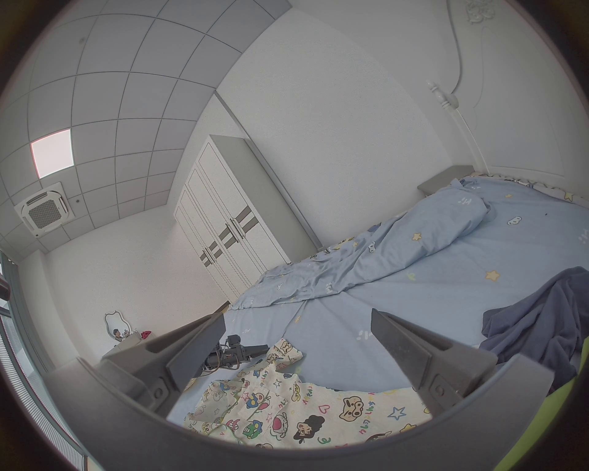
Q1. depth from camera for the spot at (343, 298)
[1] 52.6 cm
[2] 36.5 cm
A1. 1

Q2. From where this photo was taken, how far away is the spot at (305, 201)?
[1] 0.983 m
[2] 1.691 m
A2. 2

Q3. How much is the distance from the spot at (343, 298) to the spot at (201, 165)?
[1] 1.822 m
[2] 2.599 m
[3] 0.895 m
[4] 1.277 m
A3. 1

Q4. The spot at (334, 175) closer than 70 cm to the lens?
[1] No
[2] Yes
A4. 1

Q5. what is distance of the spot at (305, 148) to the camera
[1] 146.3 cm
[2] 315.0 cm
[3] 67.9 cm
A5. 1

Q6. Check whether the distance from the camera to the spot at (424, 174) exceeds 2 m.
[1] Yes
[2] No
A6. 2

